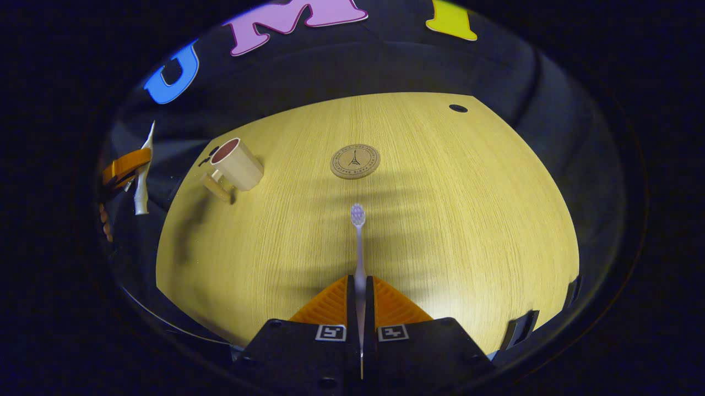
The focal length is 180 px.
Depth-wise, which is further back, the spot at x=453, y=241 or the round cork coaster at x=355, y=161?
The round cork coaster at x=355, y=161.
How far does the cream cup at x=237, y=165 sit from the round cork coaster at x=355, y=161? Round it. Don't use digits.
Twenty-two centimetres.
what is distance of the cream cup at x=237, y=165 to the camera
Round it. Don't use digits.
Twenty-seven centimetres.
